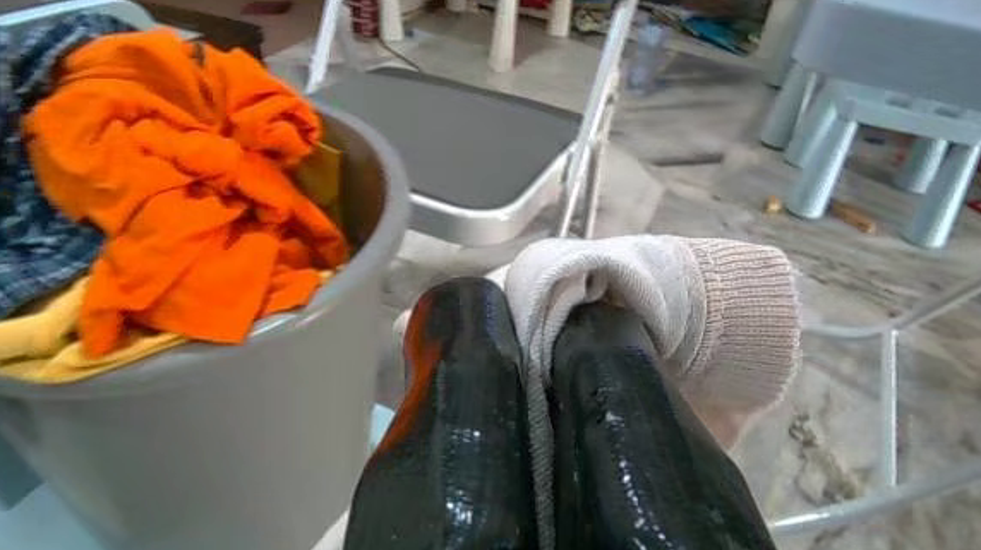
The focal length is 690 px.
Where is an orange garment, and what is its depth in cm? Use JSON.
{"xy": [167, 141], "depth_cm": 37.9}
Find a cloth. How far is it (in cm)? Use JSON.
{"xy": [2, 247], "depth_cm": 37.2}
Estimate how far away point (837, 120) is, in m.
1.39
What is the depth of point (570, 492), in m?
0.07
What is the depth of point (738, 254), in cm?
9.9
